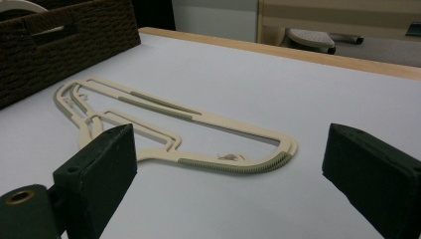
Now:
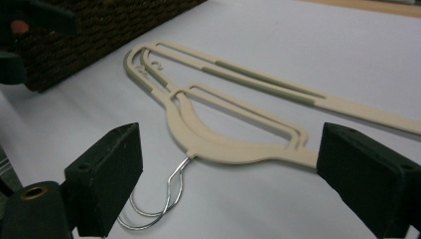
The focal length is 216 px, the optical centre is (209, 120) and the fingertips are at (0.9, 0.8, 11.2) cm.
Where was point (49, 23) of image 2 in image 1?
out of view
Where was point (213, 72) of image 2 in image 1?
[127, 100]
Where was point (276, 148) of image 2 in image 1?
[153, 151]
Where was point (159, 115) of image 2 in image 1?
[74, 134]
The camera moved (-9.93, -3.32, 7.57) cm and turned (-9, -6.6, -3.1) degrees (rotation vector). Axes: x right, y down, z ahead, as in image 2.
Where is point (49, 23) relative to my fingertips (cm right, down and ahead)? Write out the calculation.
Same point in image 1: out of view, so can't triangulate
Depth by eye ≈ 22.1 cm
Right of the camera ≈ -16.6 cm
Down from the camera ≈ -10.0 cm
Offset = (right, down, depth) − fingertips = (-16.6, -10.0, 22.1) − (0.9, 0.8, 11.2) = (-17.5, -10.8, 10.9) cm
Would closing now pinch that exact spot? no
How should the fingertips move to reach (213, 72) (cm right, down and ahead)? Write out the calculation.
Same point in image 1: (127, 100)
Lens distortion: small
With the camera's turn undone = (127, 100) rotated by (9, 6.6, 3.1) degrees = (155, 63)
Parallax in x = 155 − 213 = -58 px
Pixels from centre = 155 − 209 = -54 px
Depth = (focal length × move right − pixels from centre × move ahead) / parallax = (216 × (-9.93) − (-54) × 7.57) / (-58) = (-2144.88 − (-408.78)) / (-58) = -1736.1 / (-58) = 29.9 cm
Right of the camera = (x − centre x) × depth / focal length = (213 − 209) × 29.9 / 216 = 0.6 cm
Down from the camera = (y − centre y) × depth / focal length = (72 − 120) × 29.9 / 216 = -6.6 cm
Offset = (right, down, depth) − fingertips = (0.6, -6.6, 29.9) − (0.9, 0.8, 11.2) = (-0.3, -7.4, 18.7) cm
Would closing now pinch that exact spot? no
